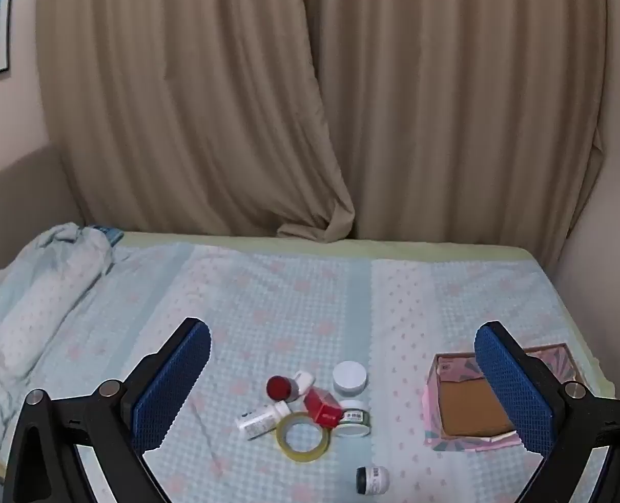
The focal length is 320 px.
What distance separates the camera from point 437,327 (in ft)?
2.24

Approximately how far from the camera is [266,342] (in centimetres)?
68.9

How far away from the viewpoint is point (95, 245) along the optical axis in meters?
0.93

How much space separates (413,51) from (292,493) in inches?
41.28

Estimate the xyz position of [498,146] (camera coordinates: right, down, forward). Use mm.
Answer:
(578, -324, 803)

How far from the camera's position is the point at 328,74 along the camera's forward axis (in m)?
0.75

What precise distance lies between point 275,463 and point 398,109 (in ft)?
2.97

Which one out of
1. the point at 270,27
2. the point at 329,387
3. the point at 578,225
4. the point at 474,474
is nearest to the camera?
the point at 474,474

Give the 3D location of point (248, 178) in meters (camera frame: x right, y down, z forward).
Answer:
(-0.194, -0.225, 0.950)

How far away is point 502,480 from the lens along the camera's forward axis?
0.37 metres

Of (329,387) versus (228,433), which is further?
(329,387)

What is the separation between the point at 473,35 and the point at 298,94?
538 millimetres

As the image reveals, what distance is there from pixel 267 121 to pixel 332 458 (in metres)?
0.84

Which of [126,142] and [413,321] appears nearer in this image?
[413,321]

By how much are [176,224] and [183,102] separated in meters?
0.45

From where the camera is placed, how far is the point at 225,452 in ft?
1.57

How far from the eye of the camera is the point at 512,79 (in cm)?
67.0

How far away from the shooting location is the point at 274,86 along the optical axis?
769mm

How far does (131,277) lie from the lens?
2.857 ft

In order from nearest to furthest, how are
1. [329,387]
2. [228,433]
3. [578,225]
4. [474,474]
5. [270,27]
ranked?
[474,474]
[228,433]
[329,387]
[270,27]
[578,225]

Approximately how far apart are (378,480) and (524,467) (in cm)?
28.6

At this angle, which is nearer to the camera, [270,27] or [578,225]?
[270,27]

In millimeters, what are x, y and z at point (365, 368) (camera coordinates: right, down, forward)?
(111, 248, 620)
